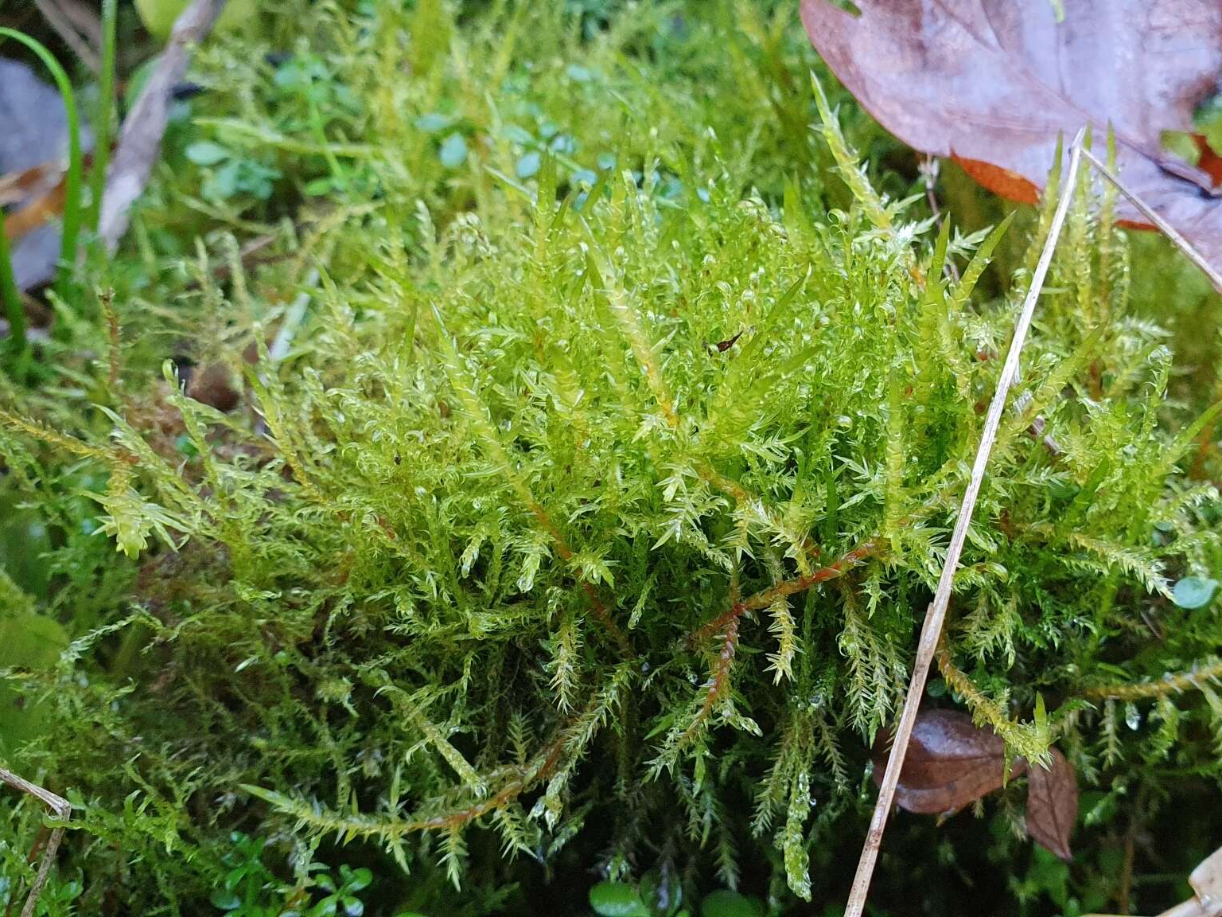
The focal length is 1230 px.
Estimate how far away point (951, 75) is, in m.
0.16
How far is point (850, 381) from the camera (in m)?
0.12
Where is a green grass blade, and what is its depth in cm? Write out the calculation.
Pixel: (75, 154)
Opposite edges: (17, 29), (68, 301)
Span in the image = √((68 − 17)² + (301 − 29)²) = 277 px
Real span ≈ 3.8 cm
Distance = focal length × real span / span in the image = 1230 × 3.8 / 277 = 16.9 cm
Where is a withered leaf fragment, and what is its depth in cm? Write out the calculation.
Pixel: (945, 762)
Opposite edges: (872, 769), (1021, 759)
Span in the image = √((1021 − 872)² + (769 − 759)²) = 149 px
Real span ≈ 1.6 cm
Distance = focal length × real span / span in the image = 1230 × 1.6 / 149 = 13.2 cm
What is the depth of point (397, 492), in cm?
12.5
